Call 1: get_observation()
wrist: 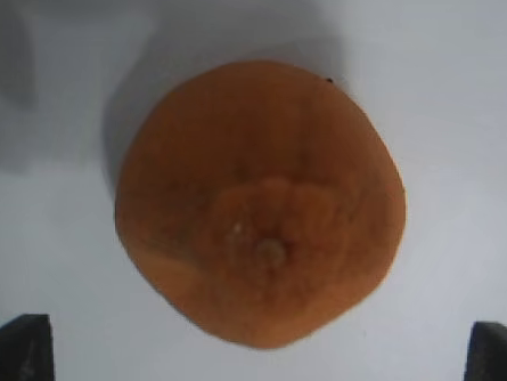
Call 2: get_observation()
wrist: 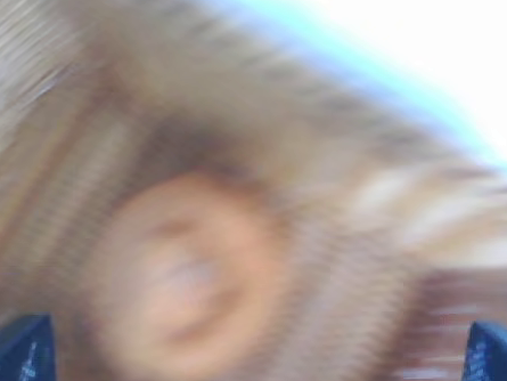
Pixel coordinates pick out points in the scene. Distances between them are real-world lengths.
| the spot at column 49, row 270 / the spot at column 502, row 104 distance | 0.254 m. |
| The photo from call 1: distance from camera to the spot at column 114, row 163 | 0.149 m. |
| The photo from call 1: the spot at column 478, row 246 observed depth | 0.152 m. |
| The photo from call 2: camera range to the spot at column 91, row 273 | 0.304 m. |
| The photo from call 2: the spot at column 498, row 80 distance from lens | 0.316 m. |
